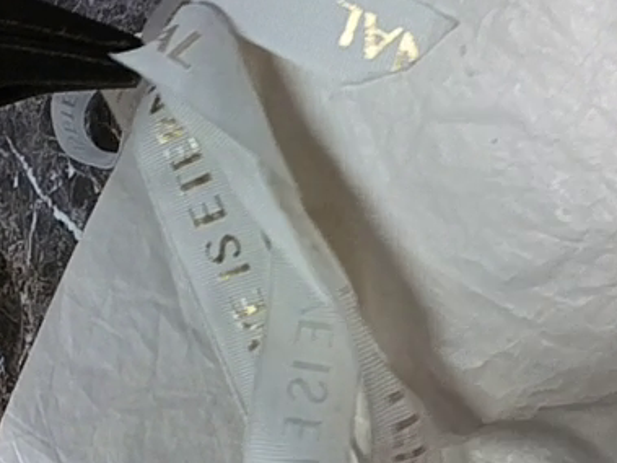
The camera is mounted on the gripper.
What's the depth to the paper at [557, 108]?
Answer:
The paper at [557, 108] sits about 90mm away.
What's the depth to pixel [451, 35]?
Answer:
Pixel [451, 35] sits about 102mm away.
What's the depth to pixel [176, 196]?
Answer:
Pixel [176, 196] sits about 144mm away.
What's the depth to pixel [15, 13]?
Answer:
Pixel [15, 13] sits about 114mm away.
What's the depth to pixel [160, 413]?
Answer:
Pixel [160, 413] sits about 149mm away.
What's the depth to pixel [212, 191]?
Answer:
Pixel [212, 191] sits about 138mm away.
